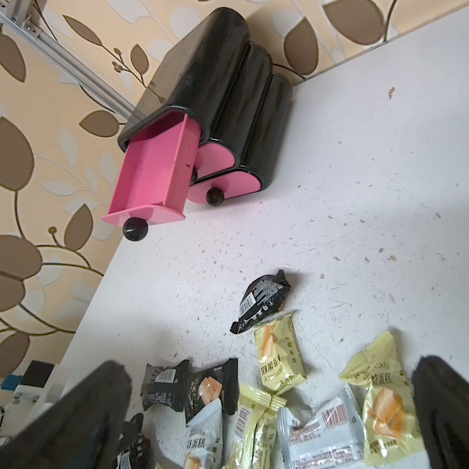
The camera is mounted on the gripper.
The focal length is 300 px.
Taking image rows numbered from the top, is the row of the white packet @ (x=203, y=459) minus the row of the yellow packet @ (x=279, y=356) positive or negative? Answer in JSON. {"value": "positive"}
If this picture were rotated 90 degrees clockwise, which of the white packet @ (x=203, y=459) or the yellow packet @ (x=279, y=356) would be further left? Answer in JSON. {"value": "the white packet"}
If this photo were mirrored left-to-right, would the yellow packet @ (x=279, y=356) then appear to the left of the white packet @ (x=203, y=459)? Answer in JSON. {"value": "yes"}
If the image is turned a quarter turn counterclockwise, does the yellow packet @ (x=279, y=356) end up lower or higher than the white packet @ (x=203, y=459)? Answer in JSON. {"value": "higher"}
